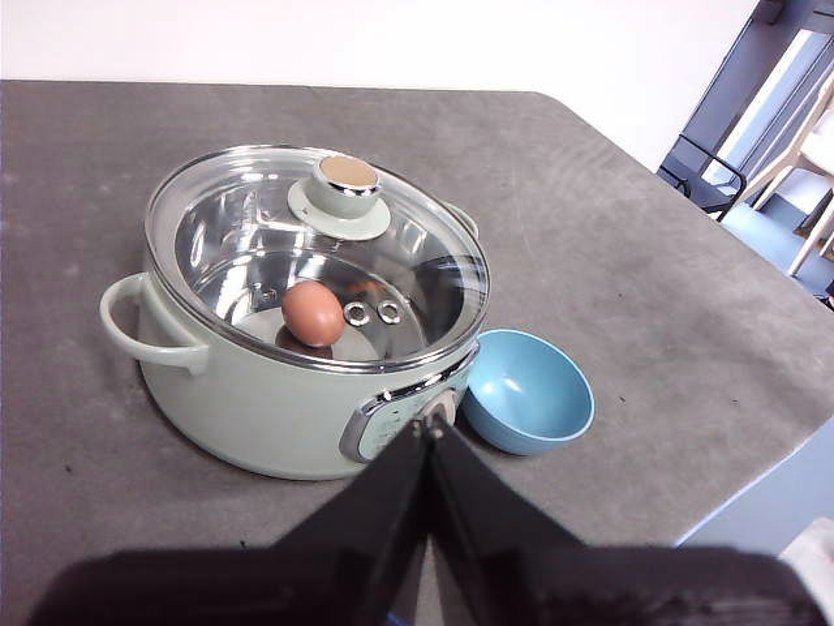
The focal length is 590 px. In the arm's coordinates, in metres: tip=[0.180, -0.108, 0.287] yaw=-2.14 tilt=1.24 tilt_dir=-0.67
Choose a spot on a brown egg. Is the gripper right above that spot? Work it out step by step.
Brown egg: at (310, 307)
Spot straight below the gripper: below the image
Gap right in the image ≈ -0.034 m
Gap up in the image ≈ 0.254 m
Image right, in the arm's axes = (cos(yaw), sin(yaw)) = (cos(-2.14), sin(-2.14)) = (-0.539, -0.842)
Image up, in the arm's axes = (-sin(yaw), cos(yaw)) = (0.842, -0.539)
Move = gap right * image right + gap up * image up = -0.034 * (-0.539, -0.842) + 0.254 * (0.842, -0.539) = (0.232, -0.108) m
New position = tip + move = (0.180, -0.108) + (0.232, -0.108) = (0.412, -0.216) m
Distance to move = sqrt(0.232^2 + (-0.108)^2) = 0.256 m
Lined up (within 0.02 m)? 0.256 >= 0.02, so no
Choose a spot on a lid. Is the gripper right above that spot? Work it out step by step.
Lid: at (248, 222)
Spot straight below the gripper: below the image
Gap right in the image ≈ -0.097 m
Gap up in the image ≈ 0.320 m
Image right, in the arm's axes = (cos(yaw), sin(yaw)) = (cos(-2.14), sin(-2.14)) = (-0.539, -0.842)
Image up, in the arm's axes = (-sin(yaw), cos(yaw)) = (0.842, -0.539)
Move = gap right * image right + gap up * image up = -0.097 * (-0.539, -0.842) + 0.320 * (0.842, -0.539) = (0.322, -0.091) m
New position = tip + move = (0.180, -0.108) + (0.322, -0.091) = (0.502, -0.199) m
Distance to move = sqrt(0.322^2 + (-0.091)^2) = 0.335 m
Lined up (within 0.02 m)? 0.335 >= 0.02, so no
